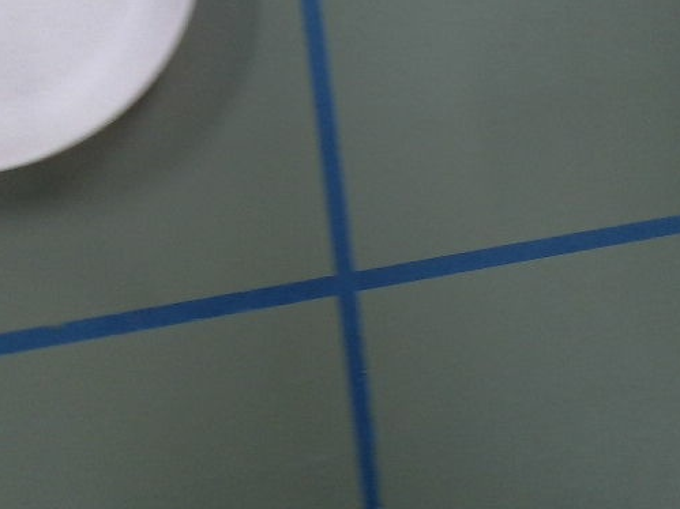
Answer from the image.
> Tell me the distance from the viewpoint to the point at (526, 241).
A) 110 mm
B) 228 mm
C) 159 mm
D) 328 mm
D
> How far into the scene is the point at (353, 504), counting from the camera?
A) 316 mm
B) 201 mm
A
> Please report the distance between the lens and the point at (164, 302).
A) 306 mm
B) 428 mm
A
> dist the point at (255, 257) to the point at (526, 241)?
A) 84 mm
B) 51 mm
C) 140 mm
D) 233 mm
C
